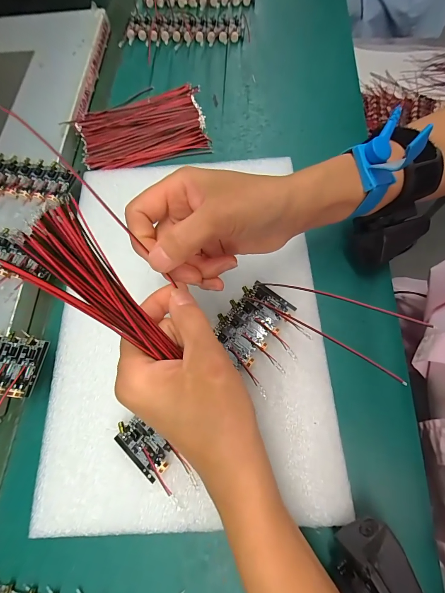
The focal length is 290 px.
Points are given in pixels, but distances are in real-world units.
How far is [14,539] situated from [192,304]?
0.22 metres

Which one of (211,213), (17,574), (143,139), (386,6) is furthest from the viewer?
(386,6)

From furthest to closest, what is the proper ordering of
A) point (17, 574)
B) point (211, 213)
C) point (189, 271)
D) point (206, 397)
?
point (17, 574) → point (189, 271) → point (211, 213) → point (206, 397)

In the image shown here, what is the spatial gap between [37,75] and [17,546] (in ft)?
1.63

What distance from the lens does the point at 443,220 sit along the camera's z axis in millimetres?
369

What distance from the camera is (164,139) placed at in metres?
0.33

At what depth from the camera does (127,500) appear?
20.0 centimetres

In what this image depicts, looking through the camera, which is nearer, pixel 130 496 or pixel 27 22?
pixel 130 496

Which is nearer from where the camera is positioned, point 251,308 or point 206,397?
point 206,397

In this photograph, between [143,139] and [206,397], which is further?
[143,139]

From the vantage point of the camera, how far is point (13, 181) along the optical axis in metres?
0.29

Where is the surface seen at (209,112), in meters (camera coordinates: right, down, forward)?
(-0.016, -0.218, 0.345)

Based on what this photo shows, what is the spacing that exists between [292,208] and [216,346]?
3.62 inches

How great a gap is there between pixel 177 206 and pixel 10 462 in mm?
234

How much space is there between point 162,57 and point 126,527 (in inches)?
20.19

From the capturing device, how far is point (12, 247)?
26.6 cm

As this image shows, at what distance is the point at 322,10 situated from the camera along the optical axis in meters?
0.45

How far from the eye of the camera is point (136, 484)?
0.20m

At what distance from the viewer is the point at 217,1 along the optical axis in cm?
42.2

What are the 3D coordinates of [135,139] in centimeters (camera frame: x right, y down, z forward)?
(-9.7, -17.6, 32.5)

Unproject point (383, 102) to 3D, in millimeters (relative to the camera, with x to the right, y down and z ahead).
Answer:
(358, -431, 646)

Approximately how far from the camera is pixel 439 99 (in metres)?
0.66

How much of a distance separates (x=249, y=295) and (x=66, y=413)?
0.556 feet
